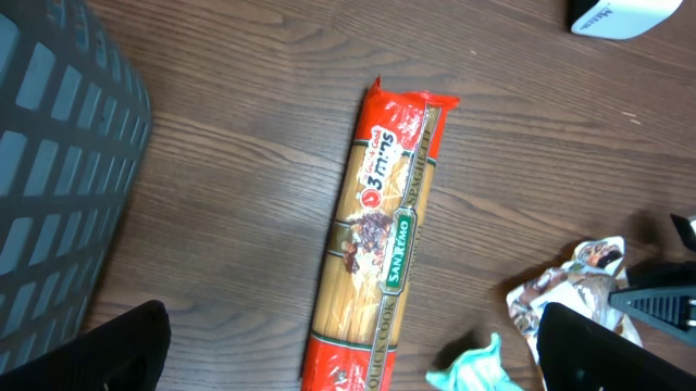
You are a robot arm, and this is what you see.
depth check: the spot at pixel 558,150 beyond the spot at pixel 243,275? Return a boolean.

True

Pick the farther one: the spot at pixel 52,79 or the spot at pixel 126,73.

The spot at pixel 126,73.

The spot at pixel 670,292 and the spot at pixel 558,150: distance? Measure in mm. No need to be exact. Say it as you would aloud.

One hundred seventy-three millimetres.

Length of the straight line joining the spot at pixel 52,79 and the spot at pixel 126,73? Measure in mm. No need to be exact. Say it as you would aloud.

Eighty-eight millimetres.

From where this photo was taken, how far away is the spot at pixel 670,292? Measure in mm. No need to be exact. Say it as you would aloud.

Three hundred thirty-eight millimetres.

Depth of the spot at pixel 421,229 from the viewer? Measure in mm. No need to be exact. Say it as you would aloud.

Three hundred sixty-three millimetres.

